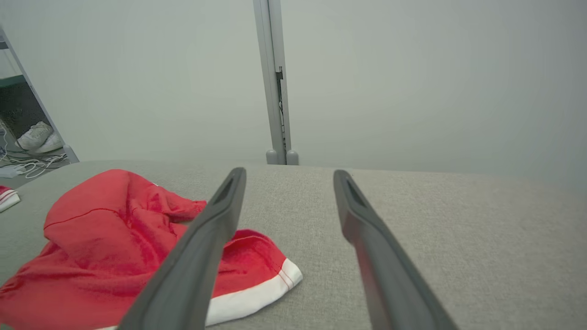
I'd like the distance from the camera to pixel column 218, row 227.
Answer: I'd estimate 7.6 cm.
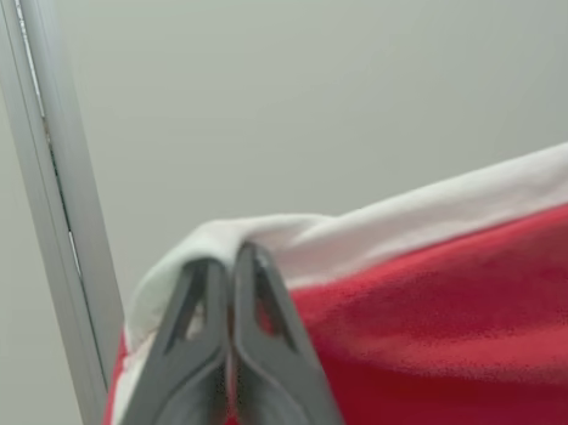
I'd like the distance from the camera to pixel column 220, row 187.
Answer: I'd estimate 67.6 cm.
